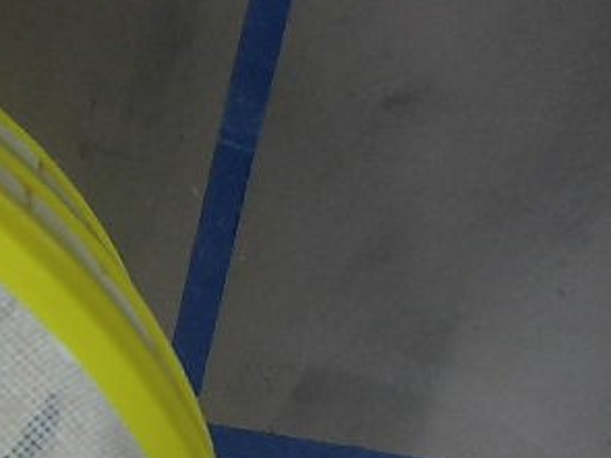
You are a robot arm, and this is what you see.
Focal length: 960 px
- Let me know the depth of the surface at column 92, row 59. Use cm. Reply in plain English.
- The distance from the camera to the surface at column 92, row 59 is 22.4 cm.
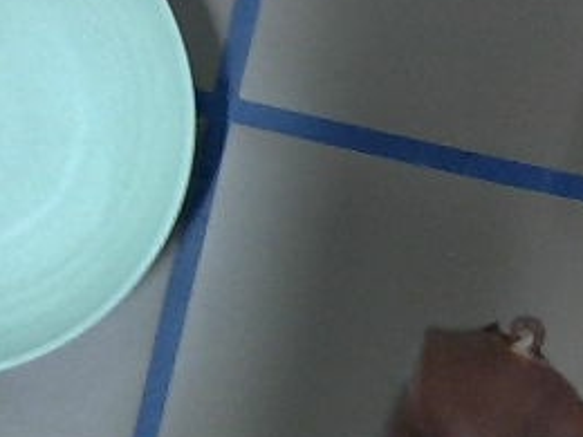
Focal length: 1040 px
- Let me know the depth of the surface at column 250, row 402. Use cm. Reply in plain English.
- The distance from the camera to the surface at column 250, row 402 is 43.4 cm.
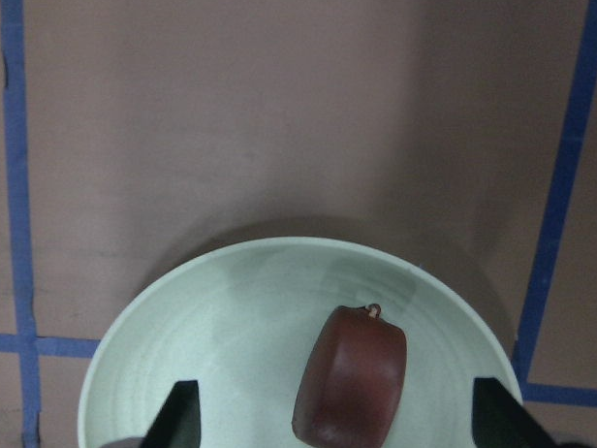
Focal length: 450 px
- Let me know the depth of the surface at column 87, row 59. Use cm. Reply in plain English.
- The distance from the camera to the surface at column 87, row 59 is 19.3 cm.
